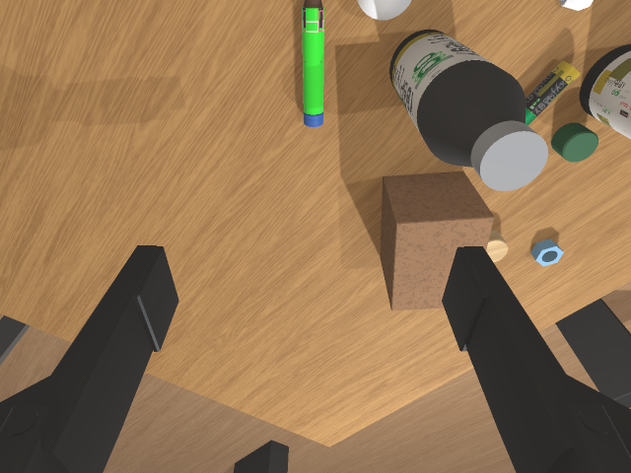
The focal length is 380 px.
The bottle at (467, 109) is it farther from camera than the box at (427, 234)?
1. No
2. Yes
1. No
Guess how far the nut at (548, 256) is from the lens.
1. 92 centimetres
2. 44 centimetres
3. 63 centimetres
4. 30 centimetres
2. 44 centimetres
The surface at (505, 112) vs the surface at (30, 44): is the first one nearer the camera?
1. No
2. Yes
2. Yes
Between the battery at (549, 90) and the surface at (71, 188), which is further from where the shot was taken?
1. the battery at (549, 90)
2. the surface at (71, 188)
2. the surface at (71, 188)
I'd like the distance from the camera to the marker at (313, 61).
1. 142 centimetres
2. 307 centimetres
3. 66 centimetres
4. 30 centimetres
4. 30 centimetres
